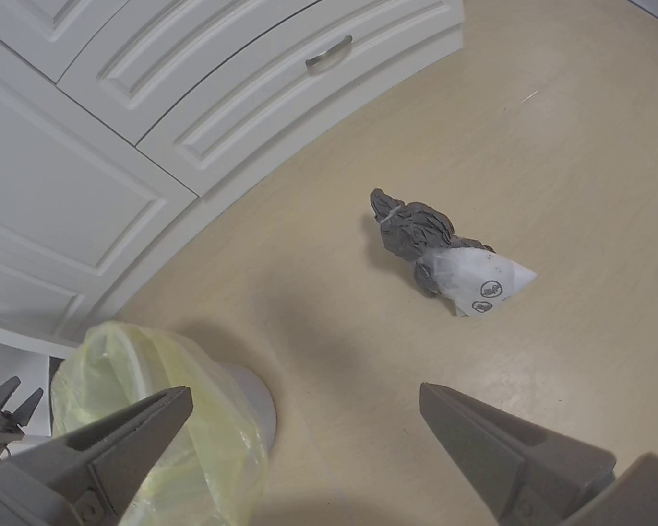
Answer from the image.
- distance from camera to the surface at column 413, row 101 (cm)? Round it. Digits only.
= 50
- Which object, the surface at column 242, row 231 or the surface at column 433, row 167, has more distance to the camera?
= surface at column 242, row 231
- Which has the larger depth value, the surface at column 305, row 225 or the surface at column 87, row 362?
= surface at column 305, row 225
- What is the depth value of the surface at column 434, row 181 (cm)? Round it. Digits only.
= 41
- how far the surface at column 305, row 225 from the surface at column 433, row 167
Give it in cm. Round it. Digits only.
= 26
